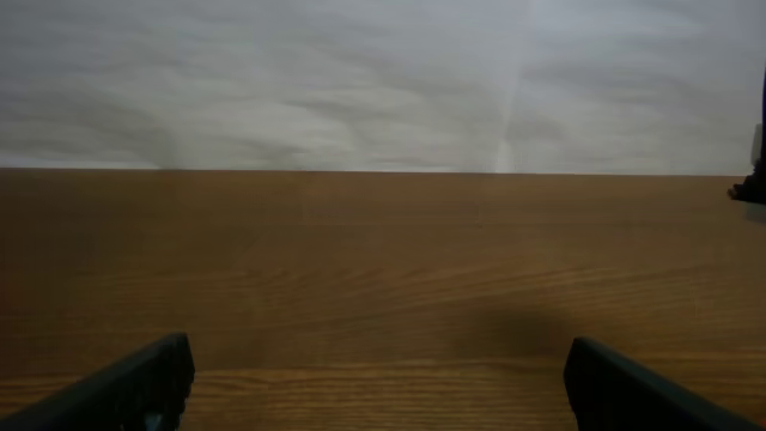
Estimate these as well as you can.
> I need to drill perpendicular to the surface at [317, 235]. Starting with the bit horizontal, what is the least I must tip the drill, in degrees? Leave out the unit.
90
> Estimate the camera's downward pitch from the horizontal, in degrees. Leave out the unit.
30
